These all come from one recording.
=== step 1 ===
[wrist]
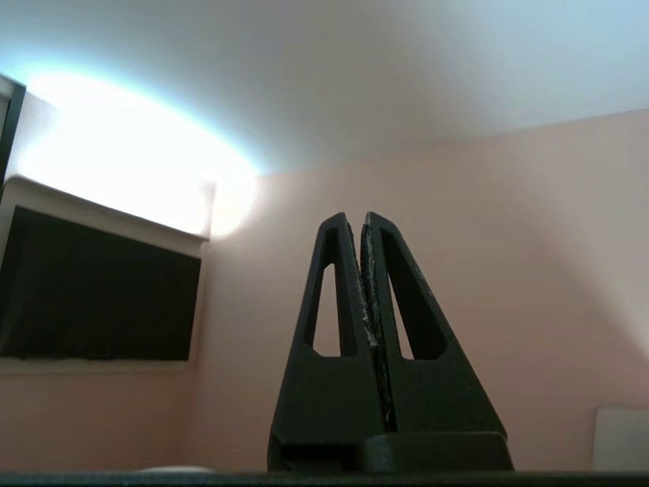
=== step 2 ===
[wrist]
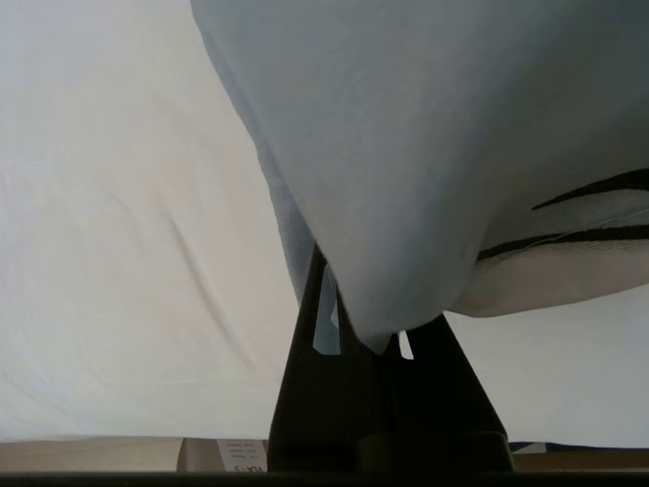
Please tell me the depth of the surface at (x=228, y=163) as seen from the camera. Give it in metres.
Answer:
Around 0.23 metres.
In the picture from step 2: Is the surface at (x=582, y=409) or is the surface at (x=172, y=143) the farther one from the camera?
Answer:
The surface at (x=172, y=143).
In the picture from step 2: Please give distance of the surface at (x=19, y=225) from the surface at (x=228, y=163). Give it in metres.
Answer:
Around 0.20 metres.
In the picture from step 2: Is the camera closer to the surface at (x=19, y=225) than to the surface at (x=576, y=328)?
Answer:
No.
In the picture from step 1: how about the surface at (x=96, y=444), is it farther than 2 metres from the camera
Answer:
Yes.
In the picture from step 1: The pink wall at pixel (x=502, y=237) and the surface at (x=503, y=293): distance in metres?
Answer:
Around 0.29 metres.
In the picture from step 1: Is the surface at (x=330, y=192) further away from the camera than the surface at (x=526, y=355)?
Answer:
Yes.
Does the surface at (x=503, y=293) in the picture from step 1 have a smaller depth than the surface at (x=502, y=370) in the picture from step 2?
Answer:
No.
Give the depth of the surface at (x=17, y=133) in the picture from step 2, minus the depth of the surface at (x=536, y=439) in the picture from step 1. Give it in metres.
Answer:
-1.65 metres.
